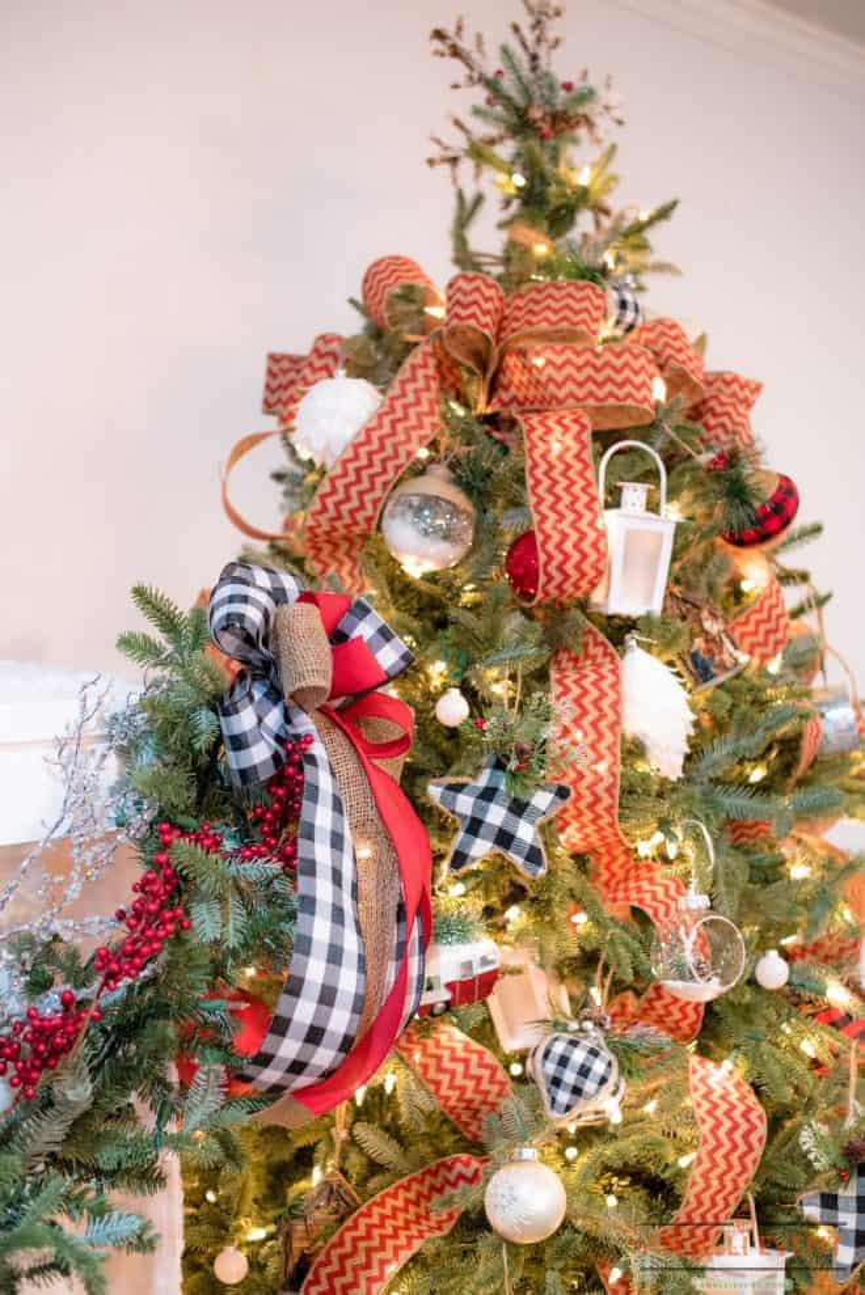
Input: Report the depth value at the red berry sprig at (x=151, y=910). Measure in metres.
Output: approx. 1.23 m
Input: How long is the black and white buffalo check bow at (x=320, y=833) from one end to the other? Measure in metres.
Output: approx. 0.41 m
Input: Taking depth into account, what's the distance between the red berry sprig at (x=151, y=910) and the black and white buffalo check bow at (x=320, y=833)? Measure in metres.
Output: approx. 0.15 m
